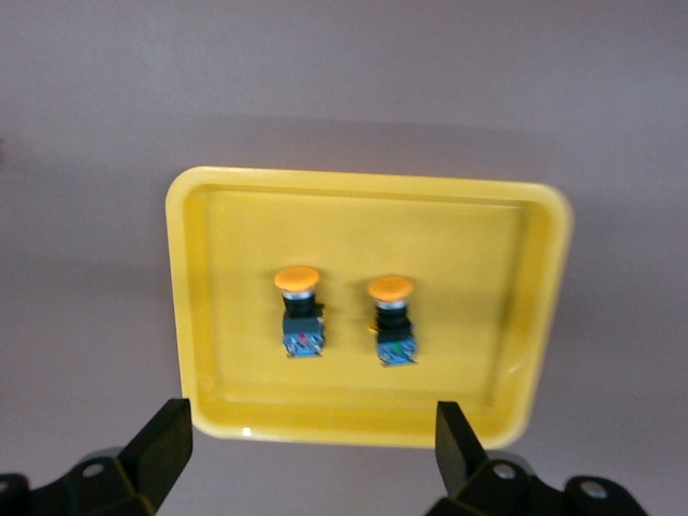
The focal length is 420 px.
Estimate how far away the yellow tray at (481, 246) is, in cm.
37.4
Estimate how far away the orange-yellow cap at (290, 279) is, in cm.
37.1
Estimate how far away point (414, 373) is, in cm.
41.9
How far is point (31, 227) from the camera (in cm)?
37.3
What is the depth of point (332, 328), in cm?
40.4
